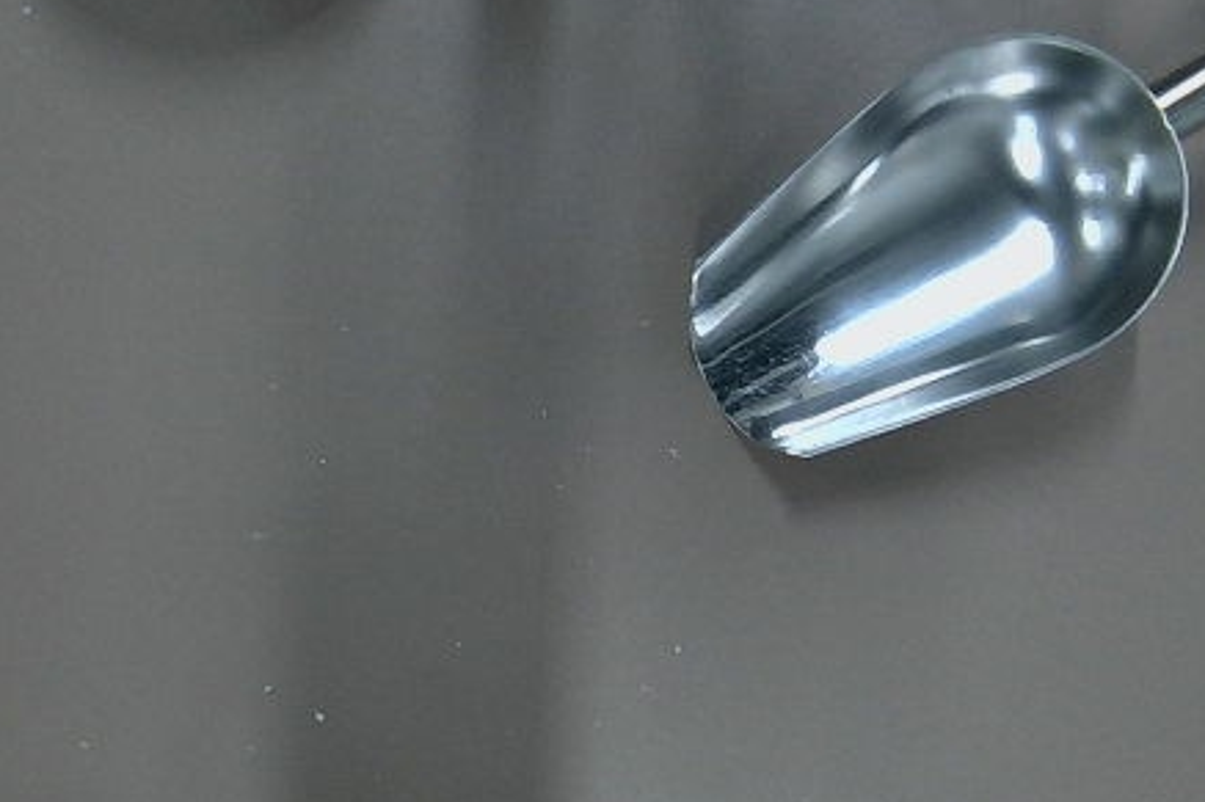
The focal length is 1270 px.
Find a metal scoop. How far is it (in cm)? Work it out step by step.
Location: (988, 224)
Edge pixels: (1044, 38), (1149, 301)
Size in pixels = √((1149 - 1044)² + (301 - 38)²) = 283 px
Physical size ≈ 8.3 cm
Distance from the camera = focal length · physical size / size in pixels = 1270 · 8.3 / 283 = 37.2 cm
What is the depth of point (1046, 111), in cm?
37.7
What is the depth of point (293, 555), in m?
0.423
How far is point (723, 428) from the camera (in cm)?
41.3
